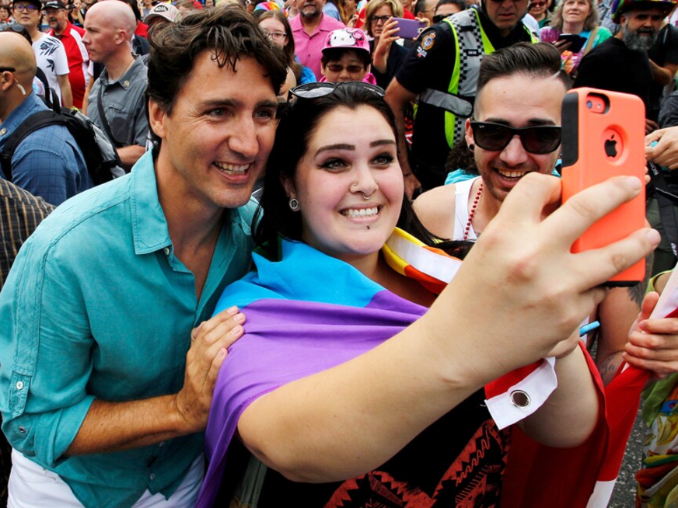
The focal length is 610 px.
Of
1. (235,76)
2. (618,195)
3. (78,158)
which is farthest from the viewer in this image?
(78,158)

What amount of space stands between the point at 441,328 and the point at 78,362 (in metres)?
1.11

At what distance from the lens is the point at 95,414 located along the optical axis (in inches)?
61.5

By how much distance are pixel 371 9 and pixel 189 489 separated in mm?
5476

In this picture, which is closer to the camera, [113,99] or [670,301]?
[670,301]

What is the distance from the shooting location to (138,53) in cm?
651

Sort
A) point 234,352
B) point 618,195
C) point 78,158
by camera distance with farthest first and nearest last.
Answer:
point 78,158, point 234,352, point 618,195

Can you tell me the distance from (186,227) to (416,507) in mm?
964

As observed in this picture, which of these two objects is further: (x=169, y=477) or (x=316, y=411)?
(x=169, y=477)

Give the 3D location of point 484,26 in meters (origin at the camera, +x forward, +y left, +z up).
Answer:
(3.41, -0.81, 1.27)

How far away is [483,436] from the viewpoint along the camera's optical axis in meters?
1.56

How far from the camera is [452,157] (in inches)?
123

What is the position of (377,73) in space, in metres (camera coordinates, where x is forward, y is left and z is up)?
(5.73, -0.36, 1.69)

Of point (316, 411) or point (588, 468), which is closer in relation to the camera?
point (316, 411)

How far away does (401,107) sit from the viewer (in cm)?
378

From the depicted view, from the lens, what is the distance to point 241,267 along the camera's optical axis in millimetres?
1866

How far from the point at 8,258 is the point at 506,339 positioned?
193cm

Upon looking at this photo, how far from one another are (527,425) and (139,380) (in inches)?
39.7

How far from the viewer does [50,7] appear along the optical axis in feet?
23.8

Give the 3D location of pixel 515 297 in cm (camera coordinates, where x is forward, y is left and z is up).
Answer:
(73, -21, -5)

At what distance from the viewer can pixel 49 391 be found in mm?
1510

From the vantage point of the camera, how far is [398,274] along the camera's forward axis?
190 cm

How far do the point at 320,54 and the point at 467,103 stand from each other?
2.84m
